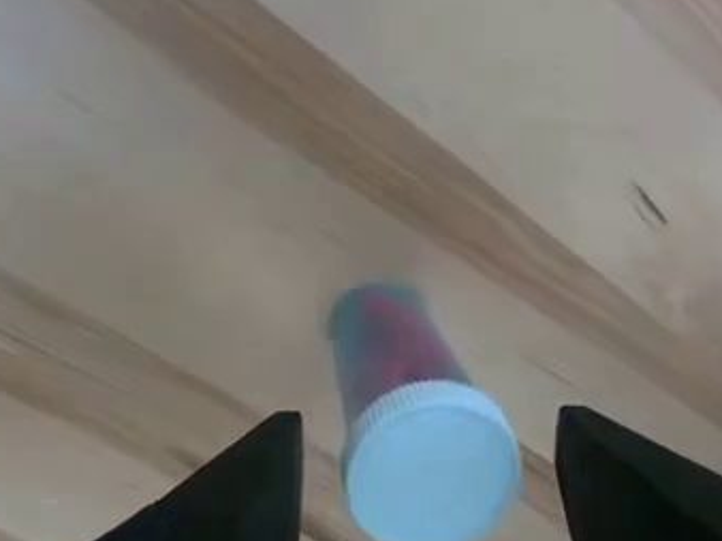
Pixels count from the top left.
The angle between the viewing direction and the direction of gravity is 15 deg.
